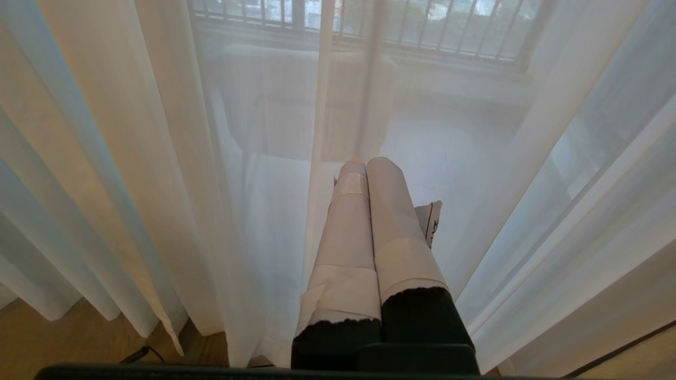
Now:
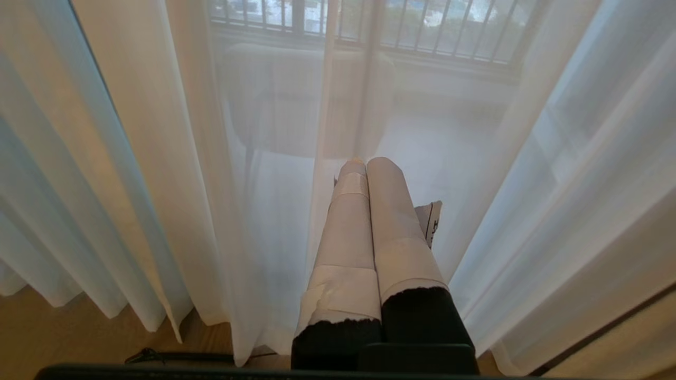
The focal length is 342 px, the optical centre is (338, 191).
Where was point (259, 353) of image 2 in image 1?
[256, 364]
